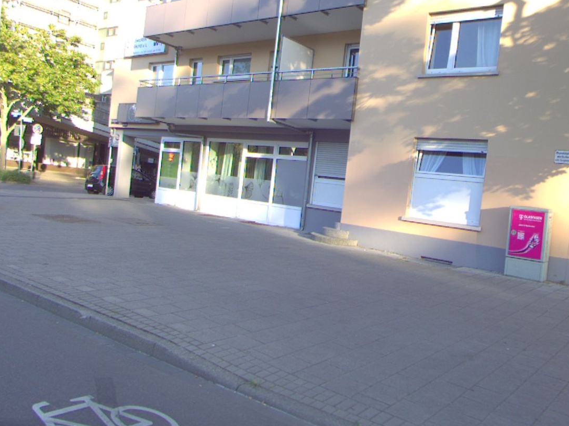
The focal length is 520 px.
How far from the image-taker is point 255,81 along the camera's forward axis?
56.7 ft

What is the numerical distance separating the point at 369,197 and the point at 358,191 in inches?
15.2

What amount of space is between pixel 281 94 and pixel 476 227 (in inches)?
256

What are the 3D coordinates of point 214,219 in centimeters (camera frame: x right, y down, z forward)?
(-219, 20, 1690)

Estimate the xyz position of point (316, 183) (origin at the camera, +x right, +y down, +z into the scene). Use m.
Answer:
(0.98, -0.85, 15.53)

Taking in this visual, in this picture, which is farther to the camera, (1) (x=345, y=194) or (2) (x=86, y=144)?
(2) (x=86, y=144)

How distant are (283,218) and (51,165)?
41402 millimetres

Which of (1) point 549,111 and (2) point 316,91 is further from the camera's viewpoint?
(2) point 316,91

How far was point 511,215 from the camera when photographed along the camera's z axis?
9576 mm

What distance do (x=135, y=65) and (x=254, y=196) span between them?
28.4ft

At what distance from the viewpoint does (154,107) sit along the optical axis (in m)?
18.3

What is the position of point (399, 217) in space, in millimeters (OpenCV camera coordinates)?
(2673, 97, 11766)

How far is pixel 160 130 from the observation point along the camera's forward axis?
21.0 metres

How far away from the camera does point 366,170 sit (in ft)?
40.7

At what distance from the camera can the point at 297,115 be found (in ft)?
45.3

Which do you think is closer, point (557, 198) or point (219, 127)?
point (557, 198)

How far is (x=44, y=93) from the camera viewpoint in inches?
1316

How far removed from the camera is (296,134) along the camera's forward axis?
52.4 ft

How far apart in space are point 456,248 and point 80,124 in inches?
1444

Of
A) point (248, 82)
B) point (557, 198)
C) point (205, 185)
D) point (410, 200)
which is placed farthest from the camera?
point (205, 185)

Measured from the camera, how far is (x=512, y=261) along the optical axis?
9.58 metres

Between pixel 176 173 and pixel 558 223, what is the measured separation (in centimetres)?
1461

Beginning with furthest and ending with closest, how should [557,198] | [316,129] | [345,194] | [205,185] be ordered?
[205,185], [316,129], [345,194], [557,198]
